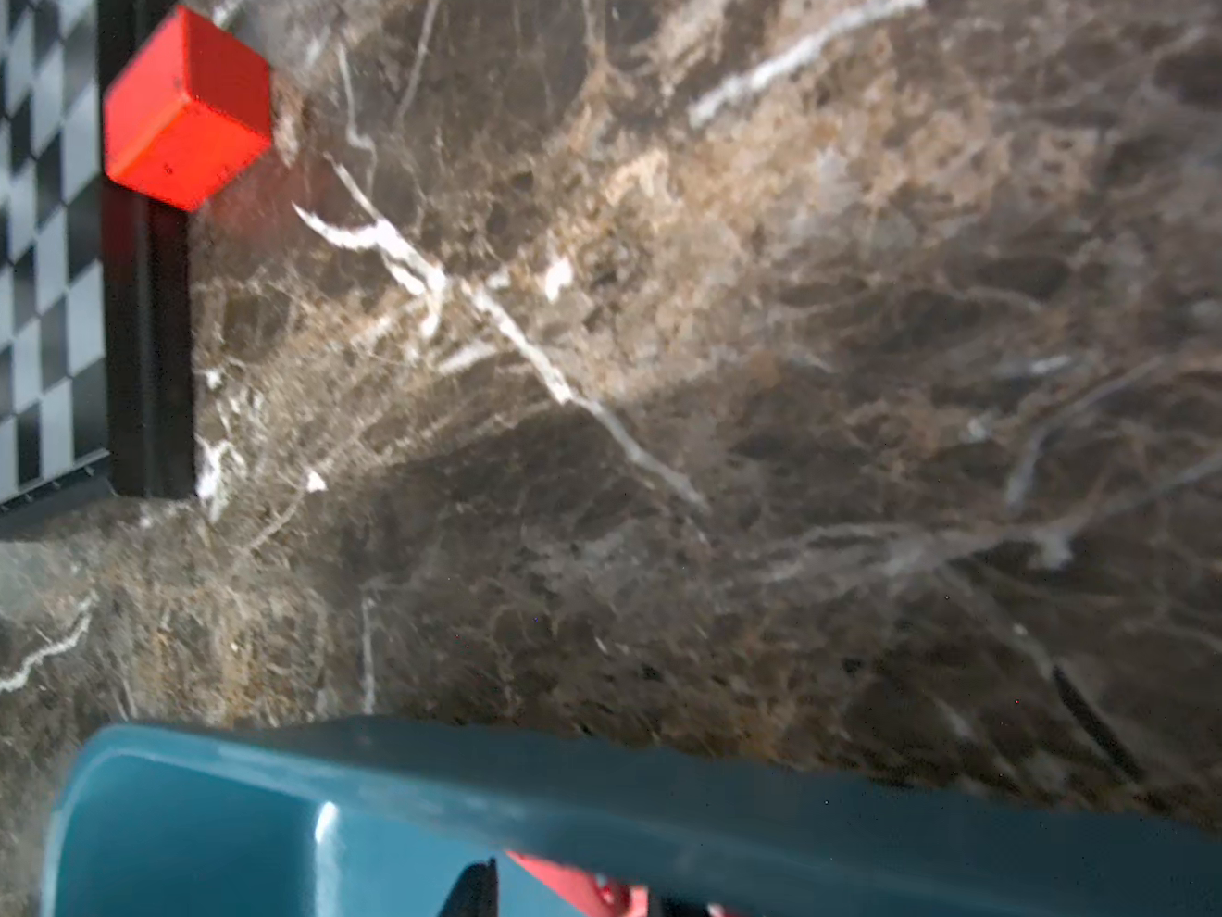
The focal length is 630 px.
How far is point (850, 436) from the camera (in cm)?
11.0
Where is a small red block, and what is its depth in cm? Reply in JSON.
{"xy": [184, 106], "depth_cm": 19.3}
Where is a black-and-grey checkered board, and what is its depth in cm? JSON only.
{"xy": [43, 99], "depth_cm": 25.5}
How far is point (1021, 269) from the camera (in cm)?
9.7
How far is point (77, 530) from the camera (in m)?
0.285
